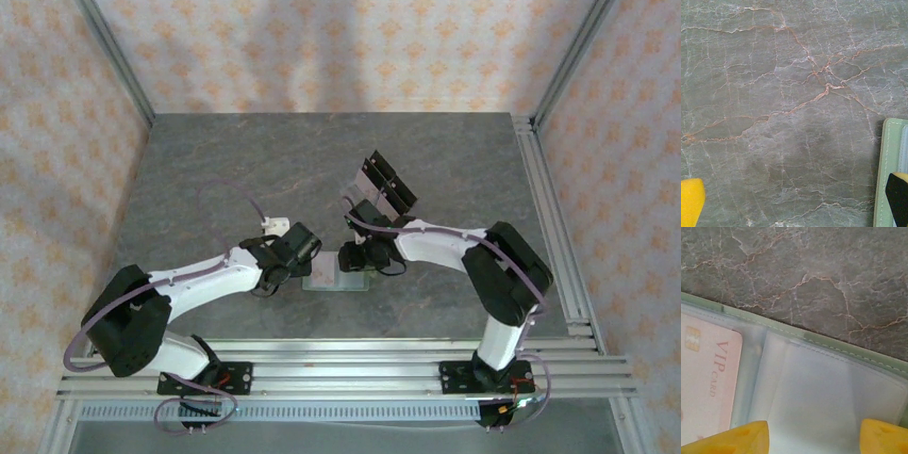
> How far am I from the pale pink credit card at <690, 379>, measured at the fingertips?
About 70 mm
